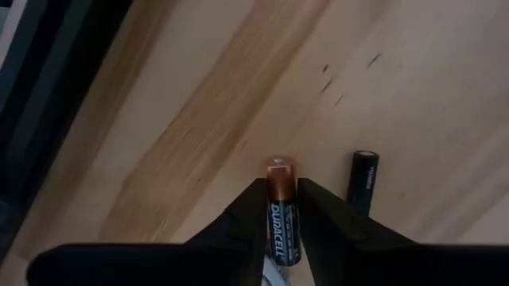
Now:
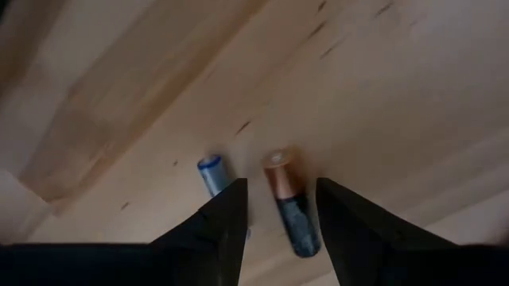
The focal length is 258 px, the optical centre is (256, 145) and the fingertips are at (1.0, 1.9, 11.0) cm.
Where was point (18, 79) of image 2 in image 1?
[78, 184]
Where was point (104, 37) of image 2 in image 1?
[152, 132]
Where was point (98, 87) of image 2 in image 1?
[150, 174]
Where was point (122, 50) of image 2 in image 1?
[168, 139]
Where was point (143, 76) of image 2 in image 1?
[189, 156]
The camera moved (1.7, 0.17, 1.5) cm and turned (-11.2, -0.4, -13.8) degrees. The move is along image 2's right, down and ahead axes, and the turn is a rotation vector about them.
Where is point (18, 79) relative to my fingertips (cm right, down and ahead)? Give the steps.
Match in image 1: (78, 184)
Lens distortion: small
Without the rotation = (78, 184) rotated by (11.2, 0.4, 13.8) degrees = (82, 90)
Disparity in x = 82 - 18 = 64 px
Pixels from centre = 82 - 256 = -174 px
Depth = (focal length × move right - pixels from centre × move ahead) / disparity = (258 × 1.7 - (-174) × 1.5) / 64 = (438.6 - (-261)) / 64 = 699.6 / 64 = 10.9 cm
Right of the camera = (x - centre x) × depth / focal length = (18 - 256) × 10.9 / 258 = -10.1 cm
Down from the camera = (y - centre y) × depth / focal length = (79 - 145) × 10.9 / 258 = -2.8 cm
From the fingertips = (right, down, depth) - fingertips = (-10.1, -2.8, 10.9) - (1.0, 1.9, 11.0) = (-11.1, -4.7, -0.1) cm
Between the fingers? no
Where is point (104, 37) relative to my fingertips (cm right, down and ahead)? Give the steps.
Match in image 1: (152, 132)
Lens distortion: small
Without the rotation = (152, 132) rotated by (11.2, 0.4, 13.8) degrees = (163, 55)
Disparity in x = 163 - 104 = 59 px
Pixels from centre = 163 - 256 = -93 px
Depth = (focal length × move right - pixels from centre × move ahead) / disparity = (258 × 1.7 - (-93) × 1.5) / 59 = (438.6 - (-139.5)) / 59 = 578.1 / 59 = 9.8 cm
Right of the camera = (x - centre x) × depth / focal length = (104 - 256) × 9.8 / 258 = -5.8 cm
Down from the camera = (y - centre y) × depth / focal length = (37 - 145) × 9.8 / 258 = -4.1 cm
From the fingertips = (right, down, depth) - fingertips = (-5.8, -4.1, 9.8) - (1.0, 1.9, 11.0) = (-6.8, -6.0, -1.2) cm
Between the fingers? no
